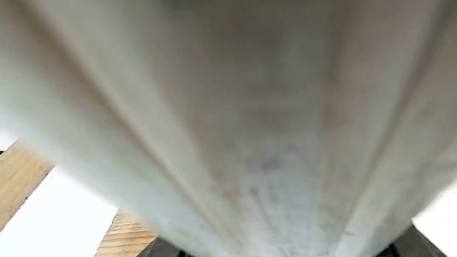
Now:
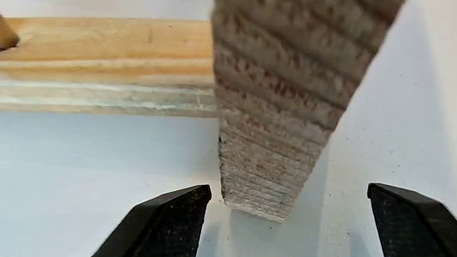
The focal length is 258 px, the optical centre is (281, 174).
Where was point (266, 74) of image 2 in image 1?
moved
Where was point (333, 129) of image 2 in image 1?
moved
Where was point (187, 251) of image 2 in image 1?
on the gripper
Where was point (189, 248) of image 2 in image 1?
on the gripper
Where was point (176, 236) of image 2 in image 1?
on the gripper
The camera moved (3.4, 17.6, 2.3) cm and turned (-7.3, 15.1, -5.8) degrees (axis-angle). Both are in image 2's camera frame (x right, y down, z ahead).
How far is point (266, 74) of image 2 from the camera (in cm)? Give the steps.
Same point in image 1: it moved, so can't triangulate
Depth by eye ≈ 4.8 cm
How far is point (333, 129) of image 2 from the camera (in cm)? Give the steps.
Same point in image 1: it moved, so can't triangulate
Depth by eye ≈ 5.6 cm
